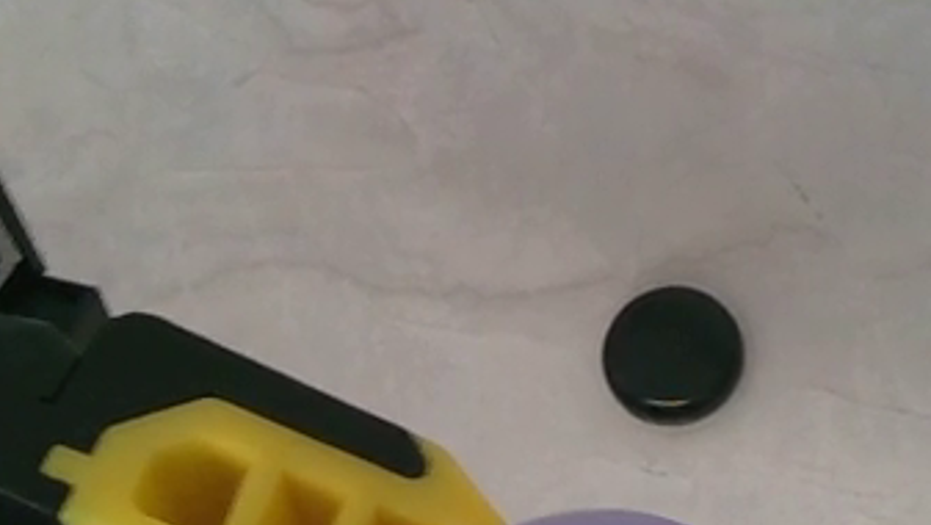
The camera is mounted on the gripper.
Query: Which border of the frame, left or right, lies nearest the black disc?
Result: right
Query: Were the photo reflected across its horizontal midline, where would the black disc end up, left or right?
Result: right
